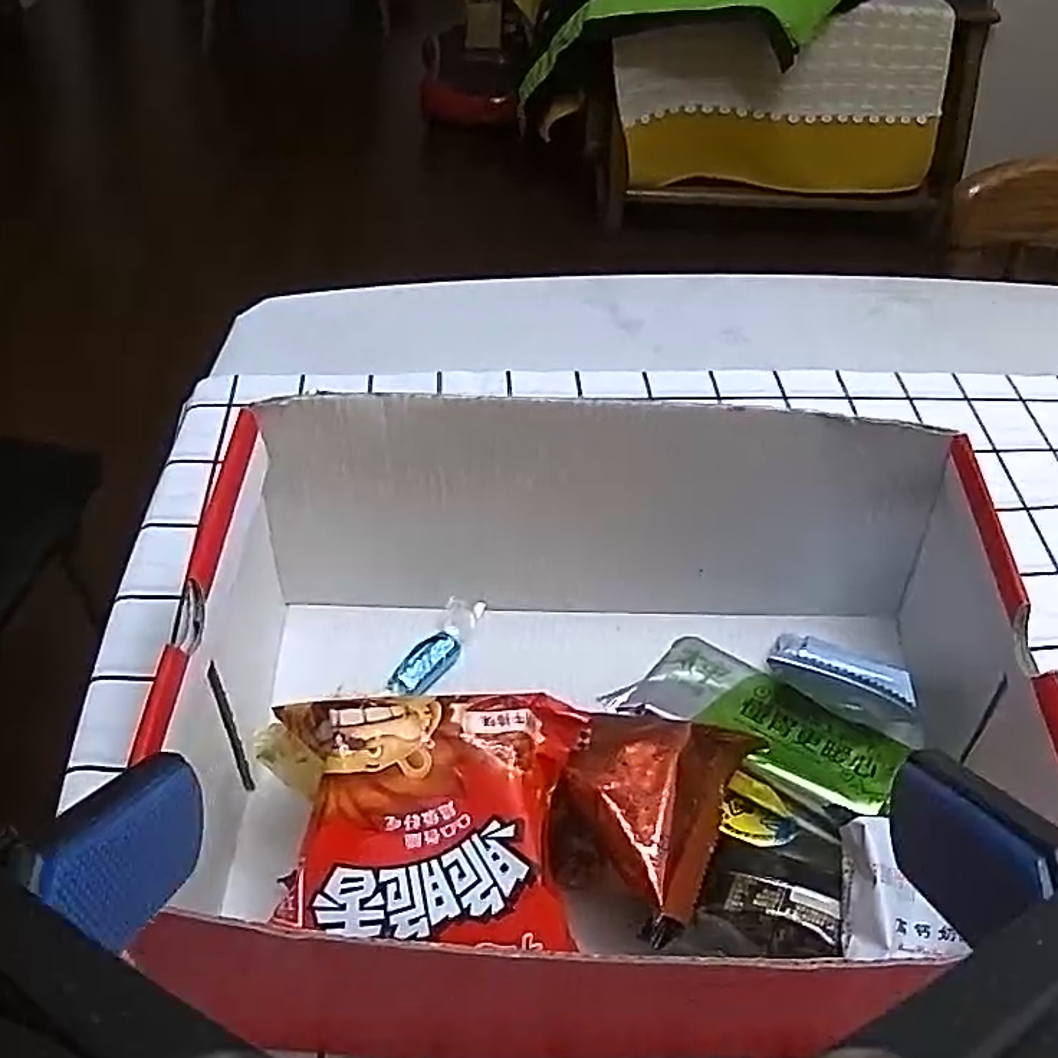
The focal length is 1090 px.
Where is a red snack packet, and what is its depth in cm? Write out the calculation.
Position in the image: (643, 782)
Opposite edges: (617, 872), (675, 720)
Apparent span = √((675 − 617)² + (872 − 720)²) = 163 px
Real span ≈ 5.9 cm
Distance from the camera = focal length × real span / apparent span = 1090 × 5.9 / 163 = 39.5 cm
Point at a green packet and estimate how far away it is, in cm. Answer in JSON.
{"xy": [827, 756], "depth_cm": 40.8}
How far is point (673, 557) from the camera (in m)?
0.48
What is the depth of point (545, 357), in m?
0.64
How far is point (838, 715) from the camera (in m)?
0.42
